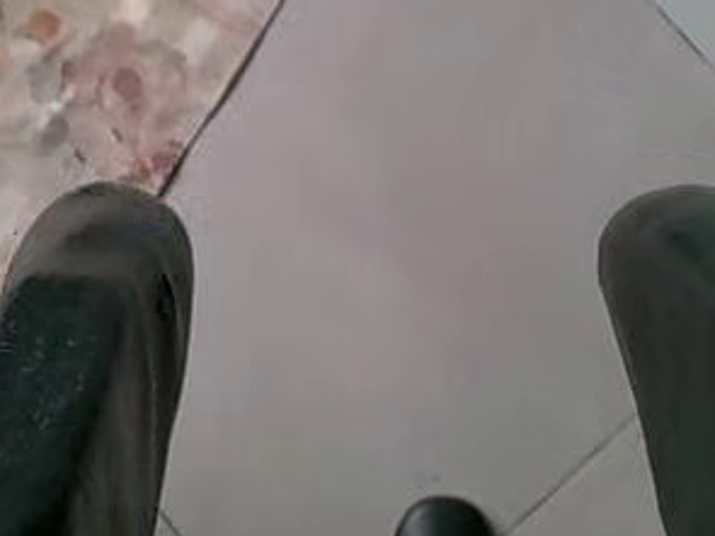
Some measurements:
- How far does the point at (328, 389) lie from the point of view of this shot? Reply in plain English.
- The camera sees the point at (328, 389) at a depth of 0.664 meters.
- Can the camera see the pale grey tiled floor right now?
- yes
